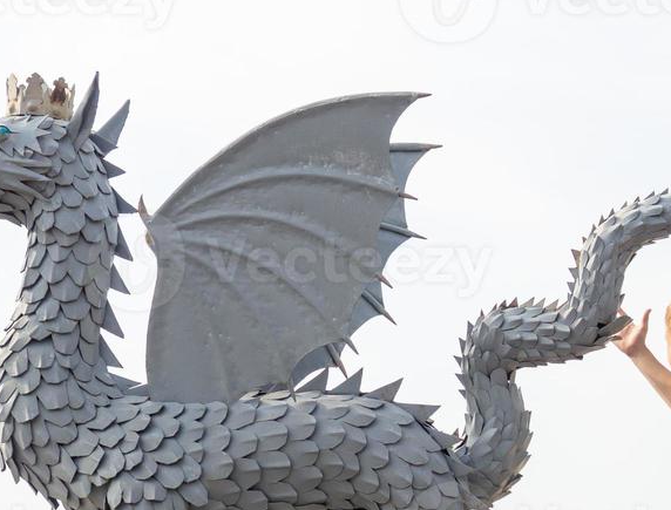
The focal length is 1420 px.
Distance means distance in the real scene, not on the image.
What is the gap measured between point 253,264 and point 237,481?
106cm

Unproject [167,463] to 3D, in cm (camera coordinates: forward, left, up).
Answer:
(524, 62, -77)

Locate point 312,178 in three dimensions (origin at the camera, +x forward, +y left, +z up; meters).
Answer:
(6.09, 0.10, 0.32)

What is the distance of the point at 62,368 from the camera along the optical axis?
5.51 meters

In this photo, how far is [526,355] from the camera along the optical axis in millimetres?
5521

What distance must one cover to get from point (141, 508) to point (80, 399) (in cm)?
52

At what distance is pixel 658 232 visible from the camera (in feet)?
18.0

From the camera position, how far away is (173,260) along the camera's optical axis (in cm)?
588

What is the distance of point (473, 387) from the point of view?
18.3ft

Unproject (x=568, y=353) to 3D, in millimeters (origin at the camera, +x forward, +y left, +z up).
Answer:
(5461, -905, -383)

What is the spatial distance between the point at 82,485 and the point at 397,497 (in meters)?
1.17

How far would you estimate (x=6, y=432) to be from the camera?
18.0 feet

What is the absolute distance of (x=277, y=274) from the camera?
5.91 m

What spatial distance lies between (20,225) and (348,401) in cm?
154

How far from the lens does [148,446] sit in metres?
5.28

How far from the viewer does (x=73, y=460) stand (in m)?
5.35

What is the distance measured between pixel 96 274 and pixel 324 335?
0.96 m

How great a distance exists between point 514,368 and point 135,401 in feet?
4.87
